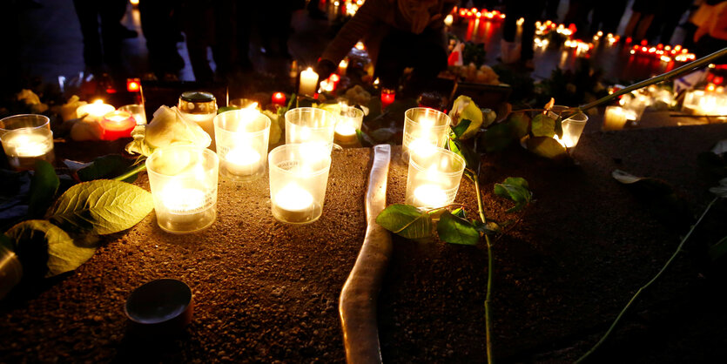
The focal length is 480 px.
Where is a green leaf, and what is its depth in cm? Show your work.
Location: (101, 206)
Opposite edges: (48, 212), (152, 201)
Span in the image = sqrt((152 - 48)^2 + (212 - 201)^2) = 105 px
Real span: about 7.0 cm
Depth = focal length * real span / span in the image = 480 * 7.0 / 105 = 32.0 cm
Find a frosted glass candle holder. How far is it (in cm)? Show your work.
Location: (184, 187)
Opposite edges: (179, 145), (187, 232)
Span in the image = sqrt((187 - 179)^2 + (232 - 145)^2) = 87 px
Real span: about 6.5 cm
Depth = focal length * real span / span in the image = 480 * 6.5 / 87 = 35.9 cm
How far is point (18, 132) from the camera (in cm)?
43.2
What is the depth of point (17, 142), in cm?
43.6
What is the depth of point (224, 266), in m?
0.34
